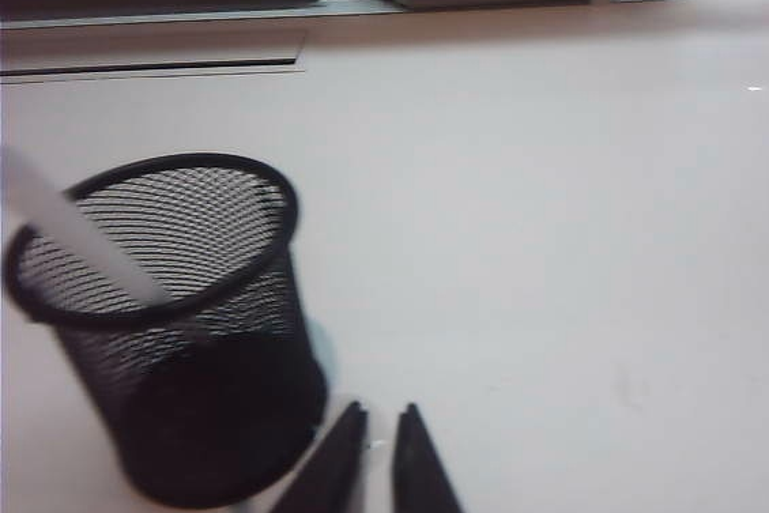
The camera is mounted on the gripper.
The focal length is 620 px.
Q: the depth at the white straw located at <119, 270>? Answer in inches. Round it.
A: Close to 6 inches.
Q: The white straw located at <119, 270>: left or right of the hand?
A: Left.
